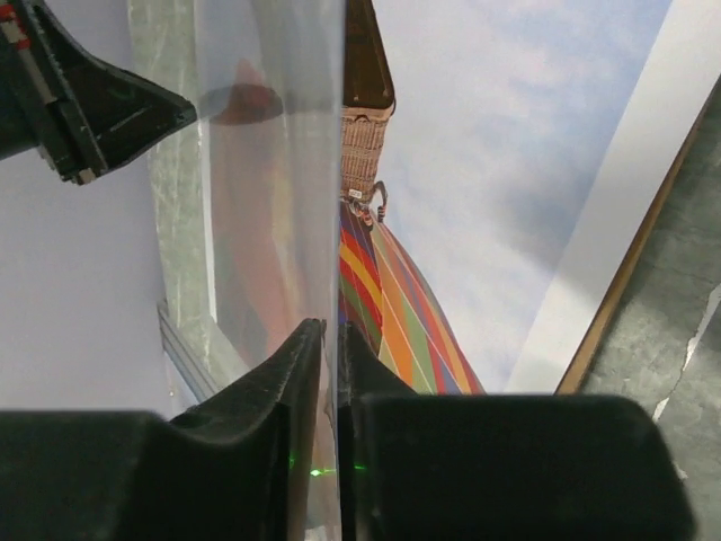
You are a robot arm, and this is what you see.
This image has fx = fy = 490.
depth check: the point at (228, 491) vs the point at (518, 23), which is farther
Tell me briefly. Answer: My answer is the point at (518, 23).
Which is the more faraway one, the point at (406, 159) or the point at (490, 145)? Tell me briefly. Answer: The point at (406, 159) is more distant.
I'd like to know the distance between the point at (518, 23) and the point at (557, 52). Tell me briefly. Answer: Roughly 1.6 cm in a straight line.
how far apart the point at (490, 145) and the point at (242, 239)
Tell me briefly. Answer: Approximately 22.4 cm.
